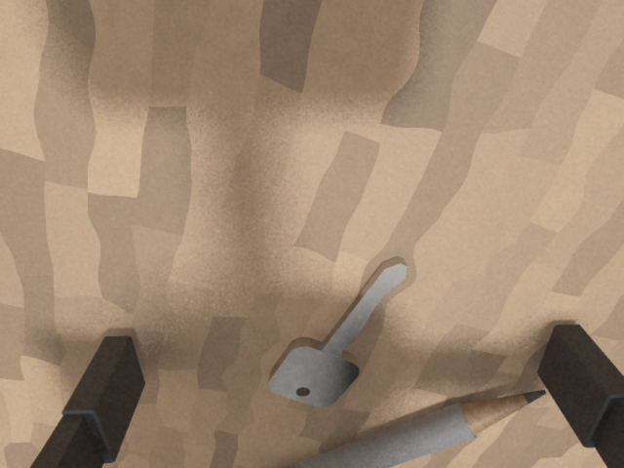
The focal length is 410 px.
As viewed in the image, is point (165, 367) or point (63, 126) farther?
point (165, 367)

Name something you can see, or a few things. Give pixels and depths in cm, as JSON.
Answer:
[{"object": "key", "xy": [328, 359], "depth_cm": 10.9}, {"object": "pen", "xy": [421, 434], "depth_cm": 12.0}]

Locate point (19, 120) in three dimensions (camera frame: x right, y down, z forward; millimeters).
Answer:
(-55, -21, 78)

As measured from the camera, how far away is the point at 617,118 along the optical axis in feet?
0.261

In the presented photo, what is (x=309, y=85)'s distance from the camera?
2.98 inches

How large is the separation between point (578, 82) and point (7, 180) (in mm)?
113

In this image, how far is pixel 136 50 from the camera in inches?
2.84

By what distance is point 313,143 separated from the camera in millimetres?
81

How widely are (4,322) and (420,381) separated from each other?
0.367 feet

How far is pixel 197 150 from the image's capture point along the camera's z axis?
0.268ft

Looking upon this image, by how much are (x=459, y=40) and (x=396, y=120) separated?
0.017 m

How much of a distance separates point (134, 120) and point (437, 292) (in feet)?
0.254

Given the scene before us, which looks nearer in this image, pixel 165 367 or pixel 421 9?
pixel 421 9

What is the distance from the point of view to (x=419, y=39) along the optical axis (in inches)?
2.83

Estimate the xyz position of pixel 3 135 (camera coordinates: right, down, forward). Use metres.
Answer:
(-0.059, -0.019, 0.080)

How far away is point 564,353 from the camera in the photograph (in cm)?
10.2

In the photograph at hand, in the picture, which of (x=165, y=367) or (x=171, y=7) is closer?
(x=171, y=7)

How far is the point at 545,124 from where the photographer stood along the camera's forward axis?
0.263ft
